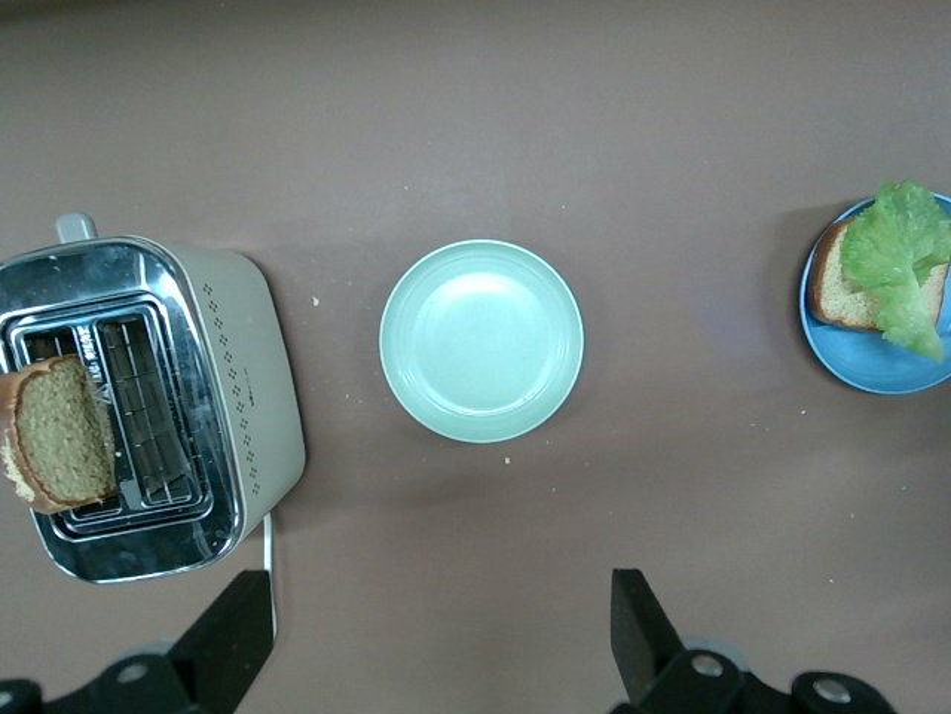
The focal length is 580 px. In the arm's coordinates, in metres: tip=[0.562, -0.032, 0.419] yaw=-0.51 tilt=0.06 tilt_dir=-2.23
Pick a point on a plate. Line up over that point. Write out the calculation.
Plate: pixel (480, 326)
Where the gripper would land: (474, 362)
Offset right in the image ~ 0.007 m
Offset up in the image ~ 0.036 m
Image right, in the arm's axes = (cos(yaw), sin(yaw)) = (cos(-0.51), sin(-0.51)) = (0.873, -0.488)
Image up, in the arm's axes = (-sin(yaw), cos(yaw)) = (0.488, 0.873)
Move = offset right * image right + offset up * image up = 0.007 * (0.873, -0.488) + 0.036 * (0.488, 0.873) = (0.024, 0.028) m
Goal = tip + move = (0.562, -0.032) + (0.024, 0.028) = (0.586, -0.004) m
Length of the move = sqrt(0.024**2 + 0.028**2) = 0.037 m
Already lined up (within 0.02 m)? 0.037 >= 0.02, so no
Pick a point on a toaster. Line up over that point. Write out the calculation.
Toaster: pixel (173, 327)
Where the gripper would land: (474, 362)
Offset right in the image ~ -0.206 m
Offset up in the image ~ 0.053 m
Image right, in the arm's axes = (cos(yaw), sin(yaw)) = (cos(-0.51), sin(-0.51)) = (0.873, -0.488)
Image up, in the arm's axes = (-sin(yaw), cos(yaw)) = (0.488, 0.873)
Move = offset right * image right + offset up * image up = -0.206 * (0.873, -0.488) + 0.053 * (0.488, 0.873) = (-0.154, 0.147) m
Goal = tip + move = (0.562, -0.032) + (-0.154, 0.147) = (0.408, 0.115) m
Length of the move = sqrt((-0.154)**2 + 0.147**2) = 0.213 m
Already lined up (within 0.02 m)? 0.213 >= 0.02, so no
